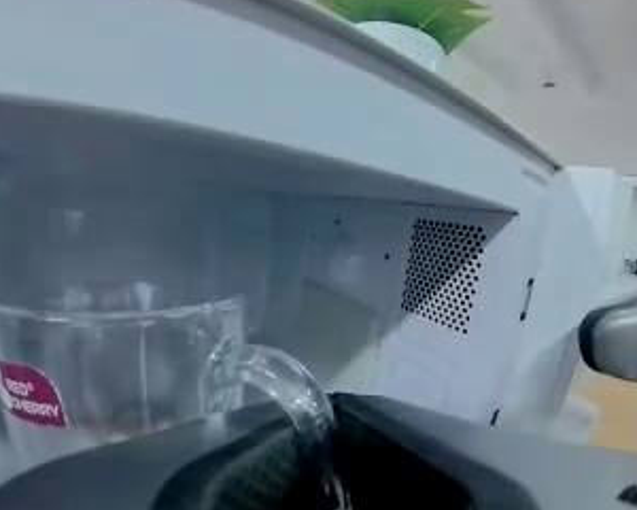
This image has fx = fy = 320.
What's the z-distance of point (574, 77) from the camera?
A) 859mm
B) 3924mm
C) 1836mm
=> B
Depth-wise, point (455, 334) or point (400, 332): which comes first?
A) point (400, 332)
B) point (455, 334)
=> B
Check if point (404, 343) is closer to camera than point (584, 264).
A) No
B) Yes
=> A
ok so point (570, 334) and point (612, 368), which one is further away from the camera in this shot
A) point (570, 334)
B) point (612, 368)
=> A
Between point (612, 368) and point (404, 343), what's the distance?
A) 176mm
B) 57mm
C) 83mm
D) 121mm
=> D
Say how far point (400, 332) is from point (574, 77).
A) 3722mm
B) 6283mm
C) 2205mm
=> B
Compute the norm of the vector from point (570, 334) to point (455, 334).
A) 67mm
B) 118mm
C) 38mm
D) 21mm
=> A
